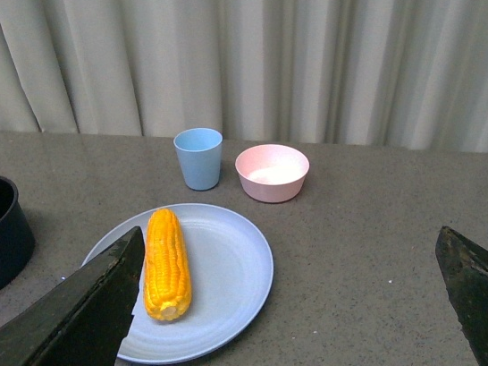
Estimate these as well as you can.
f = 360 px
- horizontal and vertical end effector correction for the corn located at 167,292: 9.7 cm to the left, 23.1 cm down
- horizontal and vertical end effector correction for the plate located at 231,262: 3.8 cm to the left, 27.2 cm down
- distance camera to the plate located at 231,262: 44.8 cm
- fingertips to the corn located at 167,292 along approach axis: 16.6 cm
